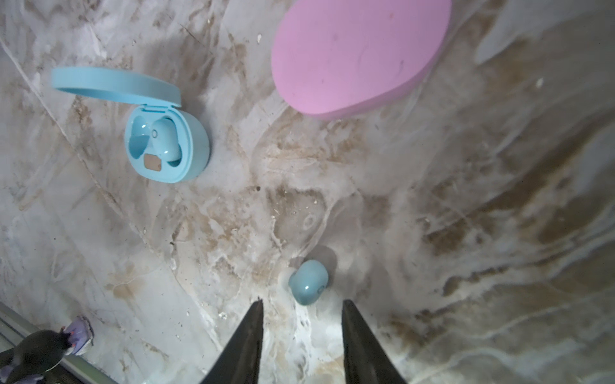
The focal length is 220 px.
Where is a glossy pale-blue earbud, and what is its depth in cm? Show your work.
Pixel: (308, 282)
Edge pixels: (294, 297), (324, 266)
Size in the image = √((324 − 294)² + (297 − 266)²) = 43 px
True size ≈ 2.0 cm
Distance = focal length × true size / size in the image = 220 × 2.0 / 43 = 10.2 cm
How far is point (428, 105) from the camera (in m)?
0.085
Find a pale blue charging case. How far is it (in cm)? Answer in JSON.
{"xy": [165, 138], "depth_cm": 11.2}
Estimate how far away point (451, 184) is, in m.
0.085
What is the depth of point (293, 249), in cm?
11.7
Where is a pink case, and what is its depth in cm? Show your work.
Pixel: (353, 52)
Edge pixels: (271, 59), (434, 59)
Size in the image = 434 − 271 = 163 px
True size ≈ 5.5 cm
Distance = focal length × true size / size in the image = 220 × 5.5 / 163 = 7.4 cm
